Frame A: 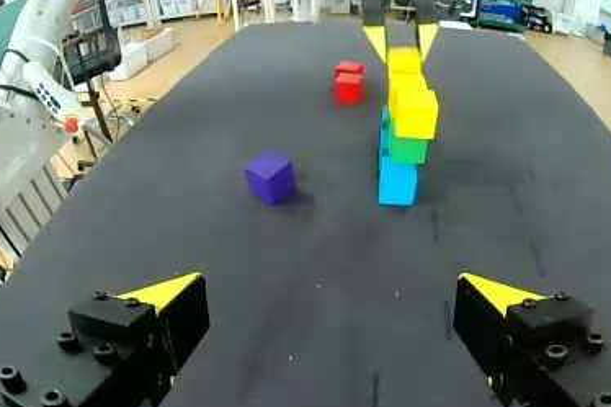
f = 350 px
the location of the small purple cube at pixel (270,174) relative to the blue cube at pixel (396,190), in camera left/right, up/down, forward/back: 4.1 in left, 0.5 in up and 0.2 in back
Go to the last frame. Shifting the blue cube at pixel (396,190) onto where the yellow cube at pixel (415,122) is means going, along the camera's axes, 0.4 in right, 2.2 in up and 1.1 in back.
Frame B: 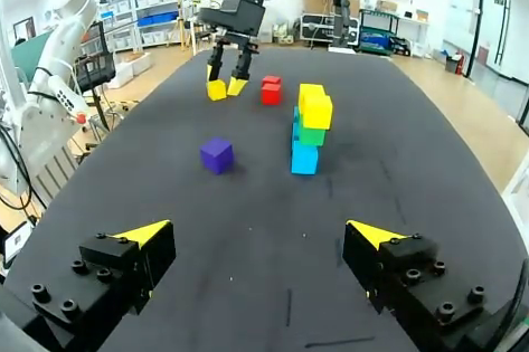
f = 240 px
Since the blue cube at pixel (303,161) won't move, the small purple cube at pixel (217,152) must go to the right in the image to meet it.
